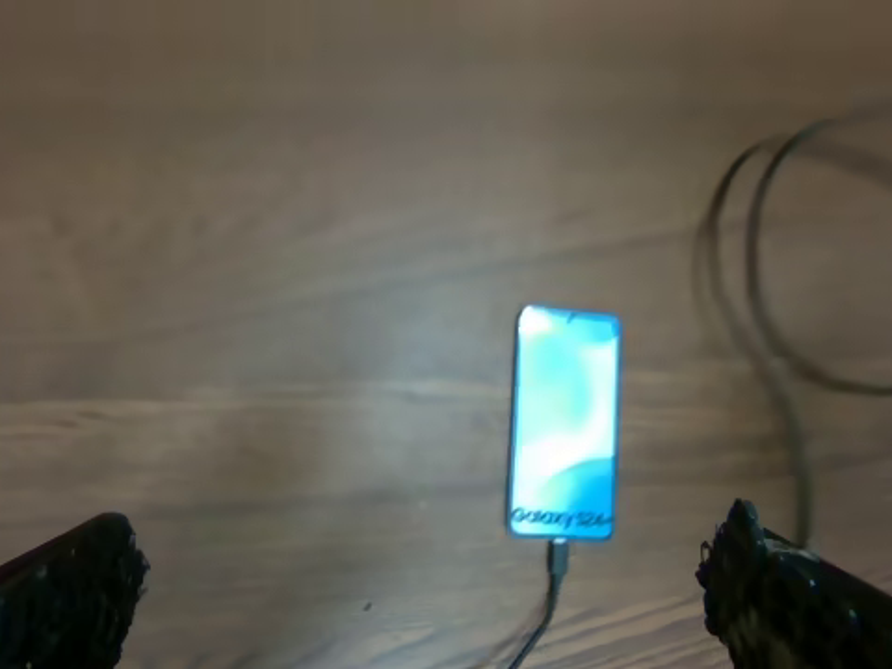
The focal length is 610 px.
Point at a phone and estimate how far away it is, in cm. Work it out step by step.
Position in the image: (564, 467)
Edge pixels: (559, 538), (570, 310)
Size in the image = √((570 − 559)² + (538 − 310)²) = 228 px
Real size ≈ 16.0 cm
Distance from the camera = focal length × real size / size in the image = 610 × 16.0 / 228 = 42.8 cm
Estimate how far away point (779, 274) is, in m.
0.480
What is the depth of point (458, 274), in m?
0.439
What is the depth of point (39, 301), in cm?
39.4
